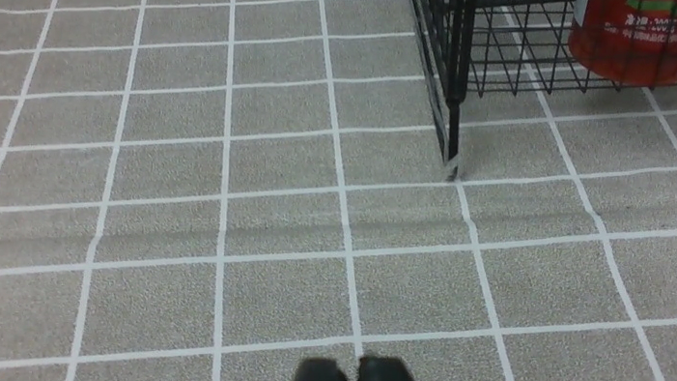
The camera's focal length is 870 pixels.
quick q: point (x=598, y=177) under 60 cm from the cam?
yes
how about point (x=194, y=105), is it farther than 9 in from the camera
yes
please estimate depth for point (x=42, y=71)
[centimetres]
42.8 cm
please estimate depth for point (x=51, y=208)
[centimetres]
35.0 cm
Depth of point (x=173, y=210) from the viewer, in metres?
0.348 m
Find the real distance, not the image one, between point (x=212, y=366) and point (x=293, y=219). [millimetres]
75 mm
